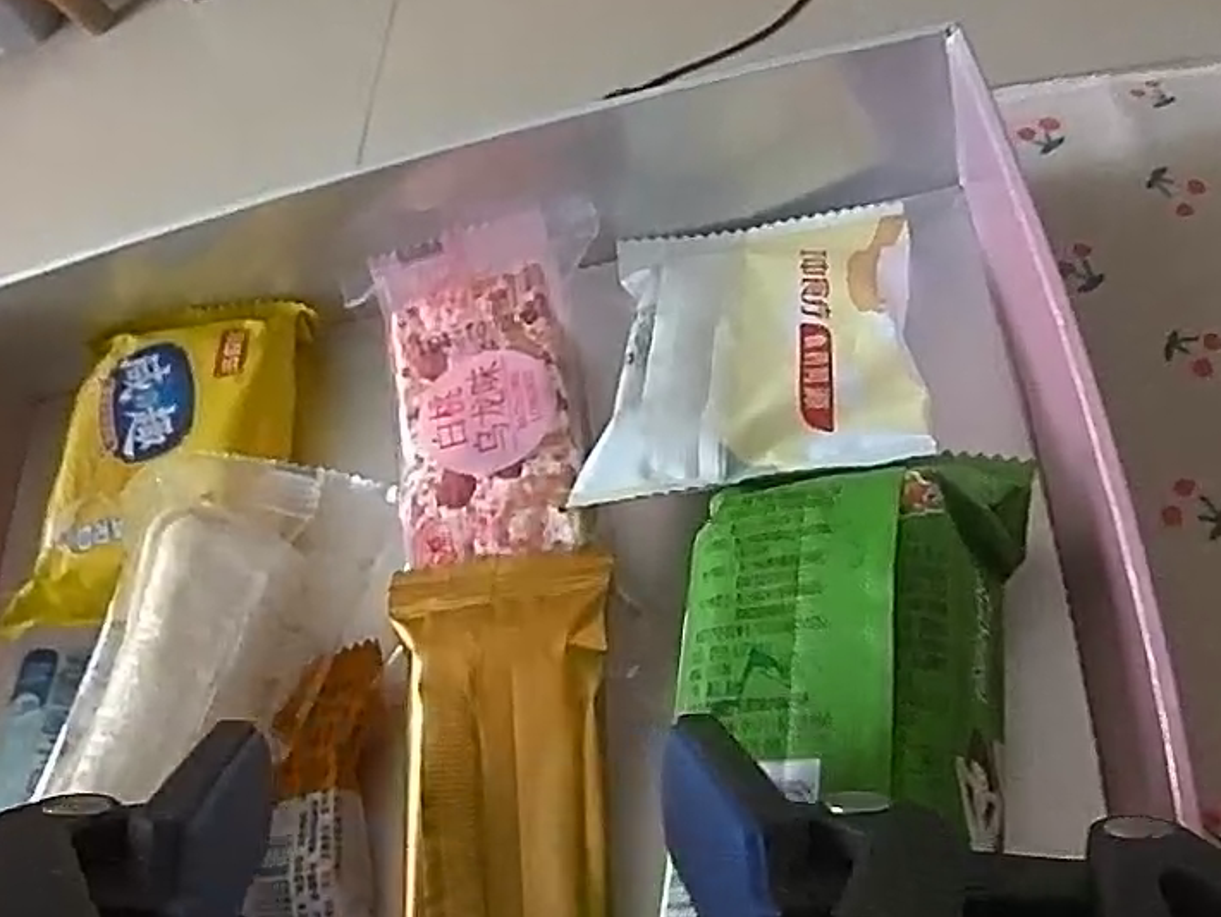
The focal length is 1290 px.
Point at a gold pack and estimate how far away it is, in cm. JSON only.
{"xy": [501, 802], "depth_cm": 20.1}
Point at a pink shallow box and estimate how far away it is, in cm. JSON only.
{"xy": [1068, 355], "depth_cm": 18.4}
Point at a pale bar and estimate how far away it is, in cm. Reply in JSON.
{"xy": [191, 613], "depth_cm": 22.9}
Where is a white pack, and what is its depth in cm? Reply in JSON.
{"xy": [785, 363], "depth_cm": 22.4}
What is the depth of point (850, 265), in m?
0.243
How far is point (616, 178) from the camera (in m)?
0.265
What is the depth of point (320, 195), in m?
0.272
